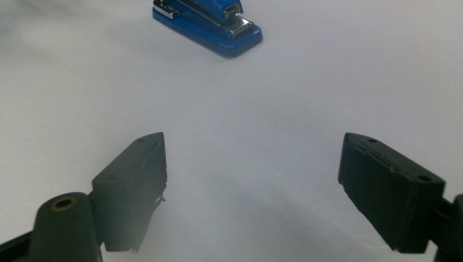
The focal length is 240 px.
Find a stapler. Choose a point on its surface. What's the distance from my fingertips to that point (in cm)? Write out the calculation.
Where the fingertips would meet: at (249, 144), depth ~ 11.2 cm
Stapler: at (211, 22), depth ~ 22.5 cm
Forward = object depth - fingertip depth = 22.5 - 11.2 = 11.3 cm
Right of the fingertips ~ -2.8 cm
Down from the fingertips ~ -11.0 cm
Total distance = sqrt(forward**2 + right**2 + down**2) = sqrt(11.3**2 + (-2.8)**2 + (-11.0)**2) = 16.0 cm
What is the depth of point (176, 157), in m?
0.157
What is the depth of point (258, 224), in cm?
12.8
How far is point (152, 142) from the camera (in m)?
0.087
